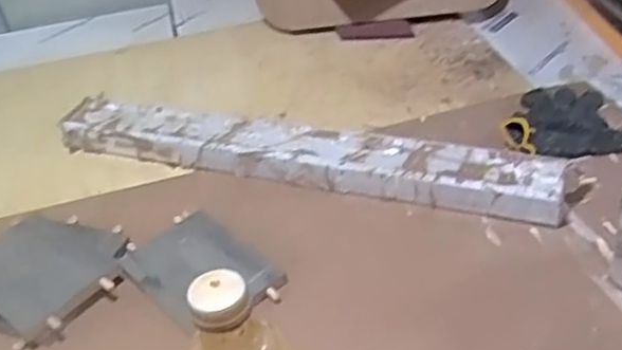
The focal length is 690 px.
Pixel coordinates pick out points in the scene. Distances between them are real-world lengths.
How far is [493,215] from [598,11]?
0.569m

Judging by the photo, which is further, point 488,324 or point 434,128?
point 434,128

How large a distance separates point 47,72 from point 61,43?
0.341ft

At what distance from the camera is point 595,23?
3.857 feet

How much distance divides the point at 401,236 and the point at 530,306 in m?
0.159

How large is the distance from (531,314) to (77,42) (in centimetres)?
98.8

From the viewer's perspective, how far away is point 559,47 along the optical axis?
1134 millimetres

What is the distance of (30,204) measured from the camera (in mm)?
897

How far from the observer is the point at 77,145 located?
3.230ft

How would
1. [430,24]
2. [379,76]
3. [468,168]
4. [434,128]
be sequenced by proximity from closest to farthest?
1. [468,168]
2. [434,128]
3. [379,76]
4. [430,24]

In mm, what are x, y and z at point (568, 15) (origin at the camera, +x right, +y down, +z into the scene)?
(463, -287, 1240)

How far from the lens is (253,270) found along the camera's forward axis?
73.2cm

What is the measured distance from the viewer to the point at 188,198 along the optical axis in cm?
86.1

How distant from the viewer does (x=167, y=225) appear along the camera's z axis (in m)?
0.818

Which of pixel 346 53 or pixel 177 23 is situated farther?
pixel 177 23

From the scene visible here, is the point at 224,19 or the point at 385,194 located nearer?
the point at 385,194

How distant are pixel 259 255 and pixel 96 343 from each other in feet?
0.620

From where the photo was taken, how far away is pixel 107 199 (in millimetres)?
866

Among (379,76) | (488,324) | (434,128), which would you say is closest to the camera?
(488,324)

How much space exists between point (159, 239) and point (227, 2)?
721mm

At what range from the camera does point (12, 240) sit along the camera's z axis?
794 millimetres

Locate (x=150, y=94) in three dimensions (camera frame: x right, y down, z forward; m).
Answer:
(-0.264, -0.132, 1.135)

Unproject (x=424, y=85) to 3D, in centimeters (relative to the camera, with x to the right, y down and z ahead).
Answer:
(17.3, -13.6, 104.6)
